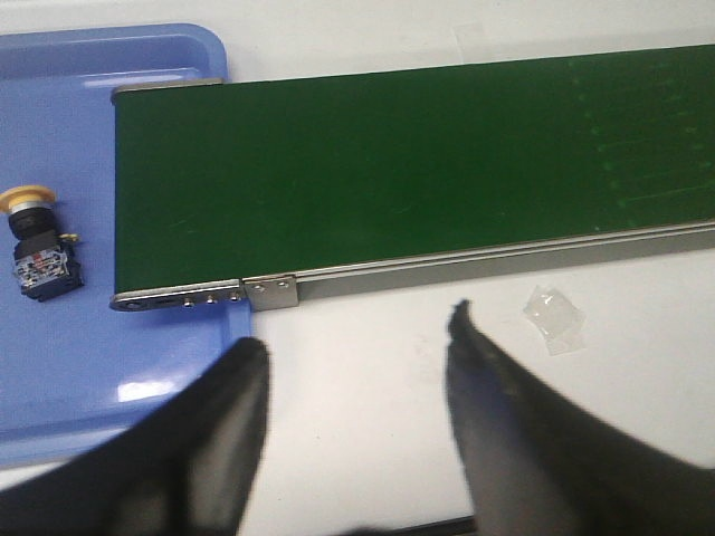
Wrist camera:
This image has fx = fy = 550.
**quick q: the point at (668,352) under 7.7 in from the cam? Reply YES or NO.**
NO

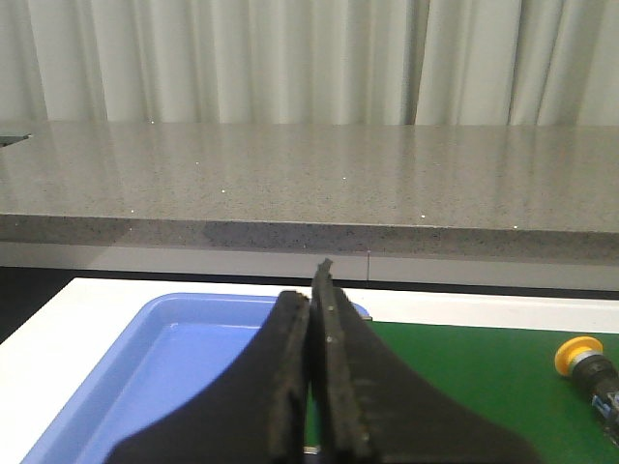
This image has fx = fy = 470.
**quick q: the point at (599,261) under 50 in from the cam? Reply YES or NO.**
YES

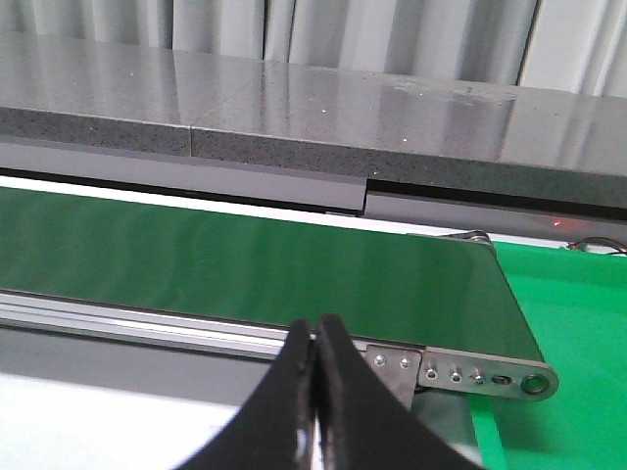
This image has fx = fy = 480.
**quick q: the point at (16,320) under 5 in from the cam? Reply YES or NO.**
NO

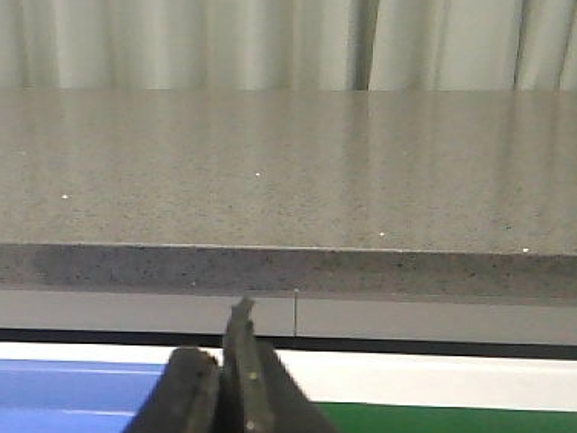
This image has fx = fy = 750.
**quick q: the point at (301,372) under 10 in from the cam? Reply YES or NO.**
NO

